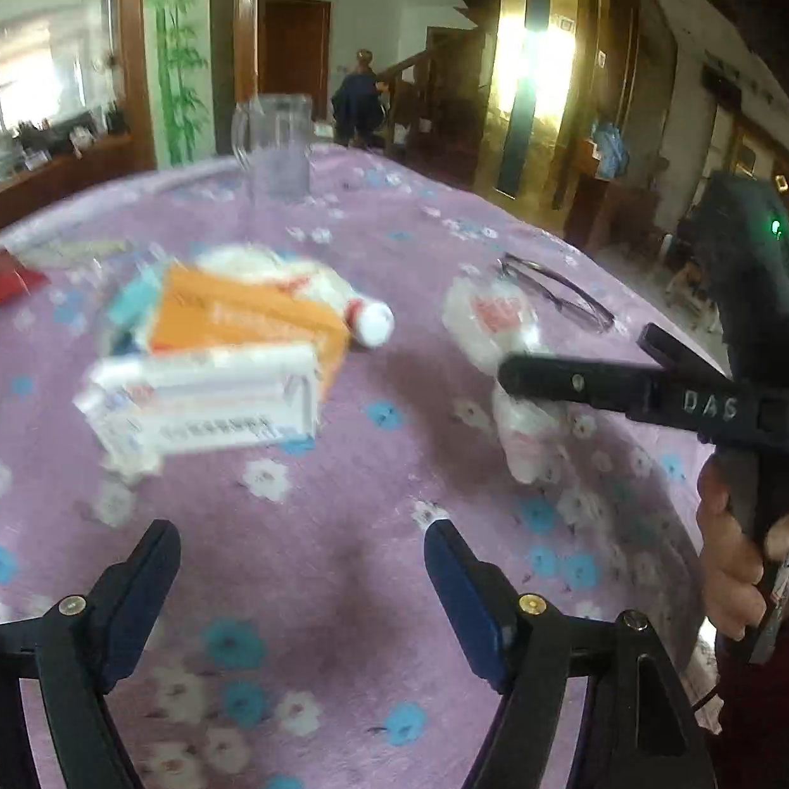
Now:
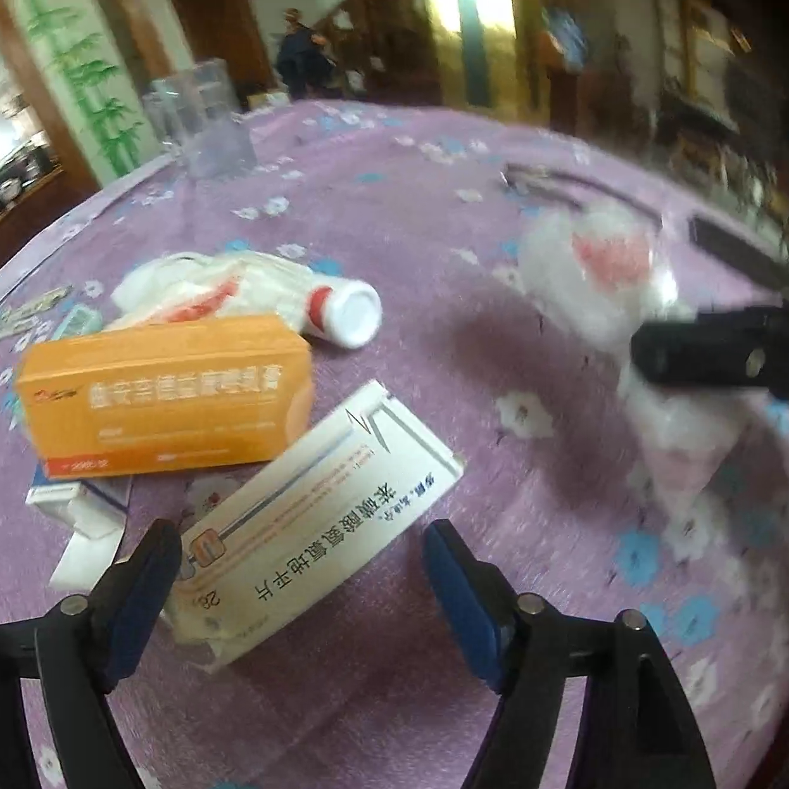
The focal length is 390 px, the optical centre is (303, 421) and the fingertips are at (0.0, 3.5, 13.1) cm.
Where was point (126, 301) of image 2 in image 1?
[215, 266]
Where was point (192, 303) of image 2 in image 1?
[273, 281]
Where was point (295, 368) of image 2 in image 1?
[336, 341]
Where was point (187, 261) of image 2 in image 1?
[264, 254]
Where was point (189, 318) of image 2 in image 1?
[273, 290]
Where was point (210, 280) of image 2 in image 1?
[289, 269]
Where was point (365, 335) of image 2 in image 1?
[378, 340]
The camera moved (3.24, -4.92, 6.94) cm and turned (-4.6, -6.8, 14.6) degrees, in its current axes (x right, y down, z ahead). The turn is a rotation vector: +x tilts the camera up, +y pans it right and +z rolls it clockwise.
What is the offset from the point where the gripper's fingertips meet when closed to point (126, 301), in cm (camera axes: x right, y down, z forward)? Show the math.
Match in image 1: (215, 266)
Lens distortion: too large to triangulate
Estimated depth ≈ 19.4 cm
Right of the camera ≈ -9.9 cm
Down from the camera ≈ -6.7 cm
From the fingertips = (right, down, depth) - fingertips = (-9.9, -6.7, 19.4) - (0.0, 3.5, 13.1) = (-9.9, -10.2, 6.3) cm
Would closing now pinch that exact spot? no
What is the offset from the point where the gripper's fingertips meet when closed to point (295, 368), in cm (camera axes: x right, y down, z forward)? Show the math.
Match in image 1: (336, 341)
Lens distortion: small
With the camera's turn undone = (336, 341) rotated by (4.6, 6.8, -14.6) degrees = (358, 295)
Parallax in y = 295 - 368 = -73 px
Pixels from centre = 295 - 421 = -126 px
Depth = (focal length × move down - pixels from centre × move ahead) / parallax = (390 × (-4.92) - (-126) × 6.94) / (-73) = (-1918.8 - (-874.44)) / (-73) = -1044.36 / (-73) = 14.3 cm
Right of the camera = (x - centre x) × depth / focal length = (295 - 303) × 14.3 / 390 = -0.3 cm
Down from the camera = (y - centre y) × depth / focal length = (368 - 421) × 14.3 / 390 = -1.9 cm
From the fingertips = (right, down, depth) - fingertips = (-0.3, -1.9, 14.3) - (0.0, 3.5, 13.1) = (-0.3, -5.4, 1.2) cm
Would closing now pinch that exact spot? no
